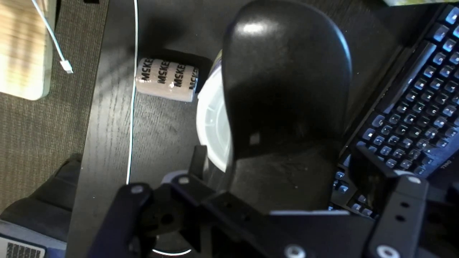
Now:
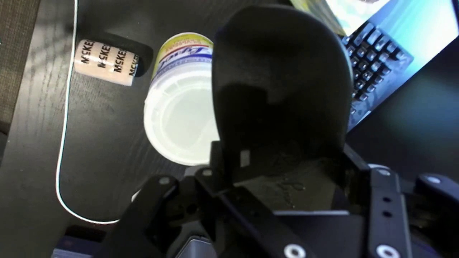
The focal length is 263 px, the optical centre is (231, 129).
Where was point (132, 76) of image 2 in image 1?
[192, 91]
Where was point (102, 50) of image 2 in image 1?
[162, 65]
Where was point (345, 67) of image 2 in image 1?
moved
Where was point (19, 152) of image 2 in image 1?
[91, 179]
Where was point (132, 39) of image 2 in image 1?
[191, 52]
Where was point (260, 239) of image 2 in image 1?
on the gripper
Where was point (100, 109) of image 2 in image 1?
[163, 131]
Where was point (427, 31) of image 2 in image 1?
out of view
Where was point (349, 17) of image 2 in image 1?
out of view
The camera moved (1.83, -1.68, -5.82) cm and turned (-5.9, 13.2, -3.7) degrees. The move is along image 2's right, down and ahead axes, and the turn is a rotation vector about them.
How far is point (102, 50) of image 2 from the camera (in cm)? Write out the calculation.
Same point in image 1: (162, 65)
Lens distortion: small
Without the rotation = (162, 65) rotated by (5.9, -13.2, 3.7) degrees = (94, 21)
Shift in y = 21 - 50 = -29 px
Pixels from centre = 21 - 129 = -108 px
Depth = (focal length * move down - pixels from centre * move ahead) / shift = (263 * (-1.68) - (-108) * (-5.82)) / (-29) = (-441.84 - 628.56) / (-29) = -1070.4 / (-29) = 36.9 cm
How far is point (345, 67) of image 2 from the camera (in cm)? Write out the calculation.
Same point in image 1: it moved, so can't triangulate
Depth by eye ≈ 12.3 cm
